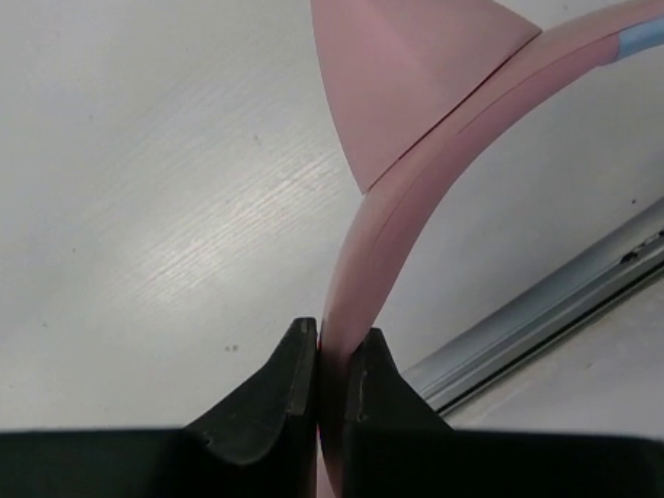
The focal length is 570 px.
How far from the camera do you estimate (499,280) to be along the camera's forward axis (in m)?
0.378

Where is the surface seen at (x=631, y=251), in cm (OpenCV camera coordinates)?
(20.0, 0.2, 36.9)

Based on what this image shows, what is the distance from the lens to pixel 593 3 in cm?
35.2

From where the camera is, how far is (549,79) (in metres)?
0.104

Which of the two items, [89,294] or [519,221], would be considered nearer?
[519,221]

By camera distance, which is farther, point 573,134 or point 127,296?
point 127,296

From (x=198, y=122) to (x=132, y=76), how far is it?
2.02 inches

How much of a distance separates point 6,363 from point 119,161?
168 millimetres

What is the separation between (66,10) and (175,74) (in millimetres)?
80

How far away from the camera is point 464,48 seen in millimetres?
111

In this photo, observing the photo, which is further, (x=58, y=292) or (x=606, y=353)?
(x=58, y=292)

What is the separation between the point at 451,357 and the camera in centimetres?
38.8

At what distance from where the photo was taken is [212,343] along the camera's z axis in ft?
1.312

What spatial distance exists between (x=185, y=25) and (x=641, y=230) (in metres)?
0.326

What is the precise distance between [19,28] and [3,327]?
0.662ft

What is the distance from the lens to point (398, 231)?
0.113 meters

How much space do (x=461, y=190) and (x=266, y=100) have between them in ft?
0.458

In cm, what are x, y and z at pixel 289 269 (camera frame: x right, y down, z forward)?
(-2.8, 1.4, 38.9)

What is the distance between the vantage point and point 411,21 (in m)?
0.115

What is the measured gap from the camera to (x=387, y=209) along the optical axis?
0.112 meters

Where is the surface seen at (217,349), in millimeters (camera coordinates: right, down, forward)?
(-80, 70, 400)
